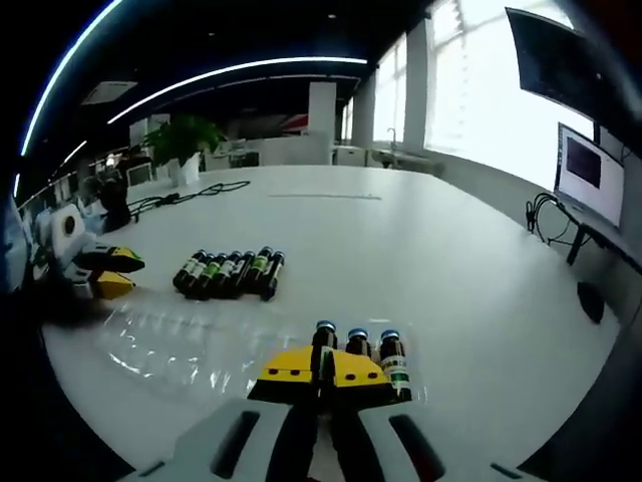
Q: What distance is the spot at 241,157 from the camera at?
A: Around 356.7 cm
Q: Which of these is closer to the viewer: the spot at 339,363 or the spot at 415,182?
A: The spot at 339,363
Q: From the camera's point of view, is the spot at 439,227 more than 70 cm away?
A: No
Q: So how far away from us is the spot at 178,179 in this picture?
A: Around 71.7 cm
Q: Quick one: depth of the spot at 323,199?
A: Around 50.0 cm
